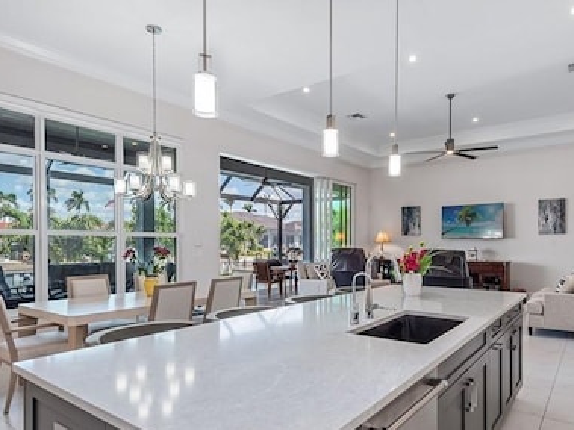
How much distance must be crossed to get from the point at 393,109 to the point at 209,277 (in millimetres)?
4050

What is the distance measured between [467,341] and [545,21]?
3.68 meters

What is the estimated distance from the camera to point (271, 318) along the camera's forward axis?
217 cm

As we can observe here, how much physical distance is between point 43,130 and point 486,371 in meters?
4.92

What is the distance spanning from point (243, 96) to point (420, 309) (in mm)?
4317

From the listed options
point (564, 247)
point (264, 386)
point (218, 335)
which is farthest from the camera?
point (564, 247)

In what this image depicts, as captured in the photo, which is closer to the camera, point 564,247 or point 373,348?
point 373,348

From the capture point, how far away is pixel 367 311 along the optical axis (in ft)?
6.98

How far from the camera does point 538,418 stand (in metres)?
2.54

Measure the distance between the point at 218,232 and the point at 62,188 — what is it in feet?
6.80

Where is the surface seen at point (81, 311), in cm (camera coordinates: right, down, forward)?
(-154, 75, 315)

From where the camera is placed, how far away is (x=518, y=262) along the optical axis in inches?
302

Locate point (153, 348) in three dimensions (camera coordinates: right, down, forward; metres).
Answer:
(-0.52, 0.54, 1.61)

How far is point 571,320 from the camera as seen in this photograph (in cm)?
446

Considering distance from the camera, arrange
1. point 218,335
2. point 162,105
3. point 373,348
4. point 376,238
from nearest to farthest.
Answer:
point 373,348
point 218,335
point 162,105
point 376,238

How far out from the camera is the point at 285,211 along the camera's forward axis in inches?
392

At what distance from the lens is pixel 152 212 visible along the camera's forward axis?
18.7 feet

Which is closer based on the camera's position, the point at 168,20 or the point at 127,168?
the point at 168,20

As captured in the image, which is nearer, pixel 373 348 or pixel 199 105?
pixel 373 348

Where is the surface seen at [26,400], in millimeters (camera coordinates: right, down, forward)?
(-857, 624, 1371)

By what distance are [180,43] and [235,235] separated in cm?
537

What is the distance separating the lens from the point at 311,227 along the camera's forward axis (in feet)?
29.2

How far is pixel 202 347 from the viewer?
1.62 m
